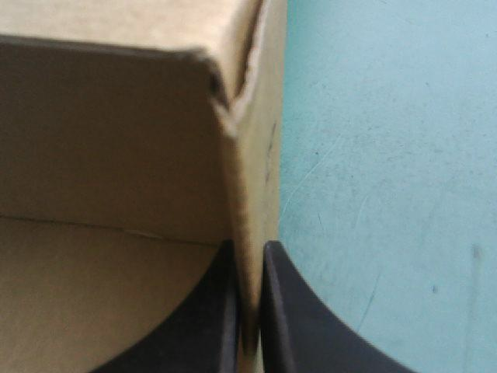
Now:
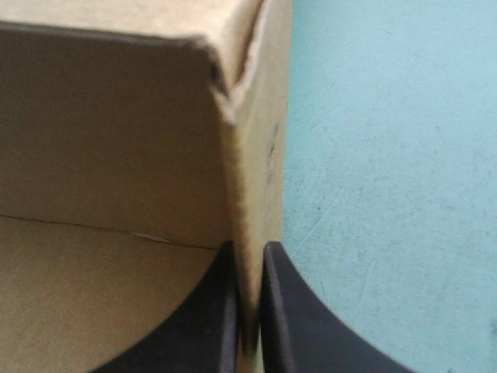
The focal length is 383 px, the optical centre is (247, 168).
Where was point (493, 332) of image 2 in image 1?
[474, 255]
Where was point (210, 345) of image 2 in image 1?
on the gripper
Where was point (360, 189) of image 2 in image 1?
[355, 137]
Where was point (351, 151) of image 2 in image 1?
[347, 104]
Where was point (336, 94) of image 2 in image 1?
[334, 56]
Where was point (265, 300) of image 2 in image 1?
on the gripper
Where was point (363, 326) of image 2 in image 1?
[356, 249]
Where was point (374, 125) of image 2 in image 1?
[369, 82]
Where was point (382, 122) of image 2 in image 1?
[376, 79]
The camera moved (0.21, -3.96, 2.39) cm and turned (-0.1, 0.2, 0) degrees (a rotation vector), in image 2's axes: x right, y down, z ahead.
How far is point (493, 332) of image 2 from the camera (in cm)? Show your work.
Same point in image 1: (474, 255)
Lens distortion: small
Without the rotation = (474, 255) rotated by (0.1, -0.2, 0) degrees = (472, 254)
Shift in y = 254 - 332 = -78 px
Pixels from centre = 254 - 168 = 86 px
Depth = (focal length * move down - pixels from centre * move ahead) / shift = (383 * (-3.96) - 86 * 2.39) / (-78) = (-1516.68 - 205.54) / (-78) = -1722.22 / (-78) = 22.1 cm
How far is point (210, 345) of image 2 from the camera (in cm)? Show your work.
Same point in image 1: it moves with the camera, so can't triangulate
Depth by eye ~ 6.7 cm
